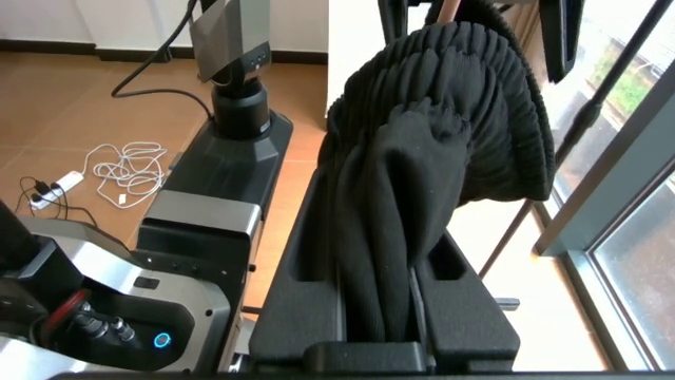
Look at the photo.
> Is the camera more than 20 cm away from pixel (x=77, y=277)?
Yep
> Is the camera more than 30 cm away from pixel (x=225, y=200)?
Yep
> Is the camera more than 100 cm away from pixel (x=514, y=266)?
Yep
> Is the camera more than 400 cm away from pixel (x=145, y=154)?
Nope
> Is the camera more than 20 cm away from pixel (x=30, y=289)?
Yep
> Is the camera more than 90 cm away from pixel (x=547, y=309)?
Yep
